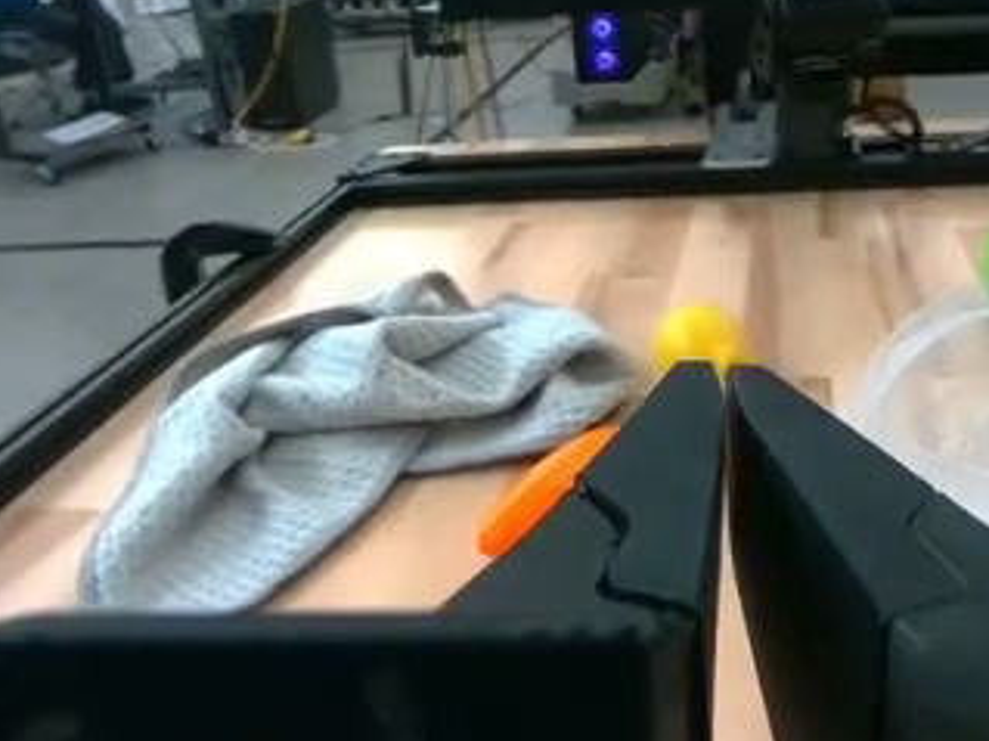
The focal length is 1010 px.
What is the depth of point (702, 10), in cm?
95.8
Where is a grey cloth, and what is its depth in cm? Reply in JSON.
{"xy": [404, 386], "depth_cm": 44.4}
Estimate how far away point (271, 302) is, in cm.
61.3
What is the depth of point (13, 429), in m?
0.470
